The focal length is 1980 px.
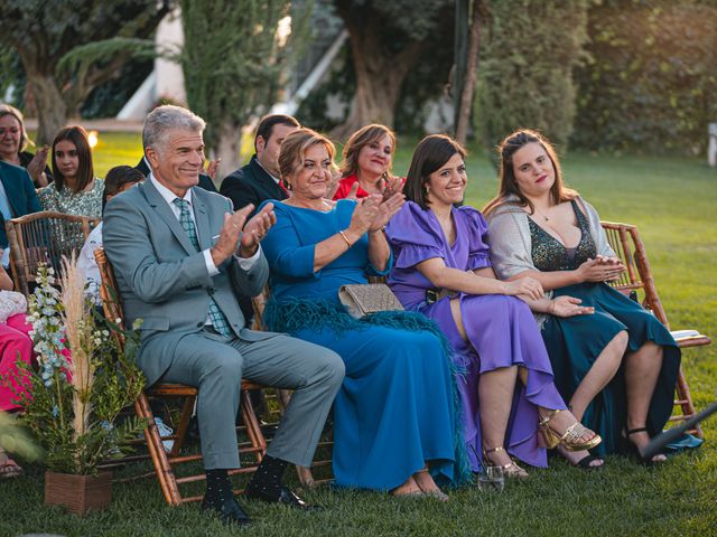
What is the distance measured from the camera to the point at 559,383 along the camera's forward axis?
9.69m

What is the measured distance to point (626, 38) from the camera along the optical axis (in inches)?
1864

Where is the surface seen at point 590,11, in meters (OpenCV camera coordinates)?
(5.47, -6.05, 46.63)

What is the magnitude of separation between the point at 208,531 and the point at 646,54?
41.8 m

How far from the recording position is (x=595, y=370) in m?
9.48

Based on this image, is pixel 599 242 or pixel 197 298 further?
pixel 599 242

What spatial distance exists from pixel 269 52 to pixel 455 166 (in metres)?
13.7

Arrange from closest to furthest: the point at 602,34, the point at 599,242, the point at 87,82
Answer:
the point at 599,242 < the point at 87,82 < the point at 602,34

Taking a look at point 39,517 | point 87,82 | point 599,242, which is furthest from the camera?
point 87,82

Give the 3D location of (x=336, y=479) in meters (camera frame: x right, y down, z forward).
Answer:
(-0.09, 0.92, 8.60)

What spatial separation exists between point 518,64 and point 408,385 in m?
16.7

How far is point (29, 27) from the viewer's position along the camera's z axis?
110 ft

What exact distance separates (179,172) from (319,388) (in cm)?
110

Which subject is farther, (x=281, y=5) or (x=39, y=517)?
(x=281, y=5)

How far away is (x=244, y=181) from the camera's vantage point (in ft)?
35.7

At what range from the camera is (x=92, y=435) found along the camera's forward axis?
305 inches

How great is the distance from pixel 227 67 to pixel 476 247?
12879 mm

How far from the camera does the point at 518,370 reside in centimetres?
932

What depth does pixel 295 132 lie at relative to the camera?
30.5 ft

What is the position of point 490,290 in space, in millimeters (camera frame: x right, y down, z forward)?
(624, 104, 9386)

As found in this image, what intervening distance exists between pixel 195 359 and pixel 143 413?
0.35 m

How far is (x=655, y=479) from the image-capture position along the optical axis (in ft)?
28.9

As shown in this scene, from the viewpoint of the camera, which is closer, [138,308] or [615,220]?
[138,308]
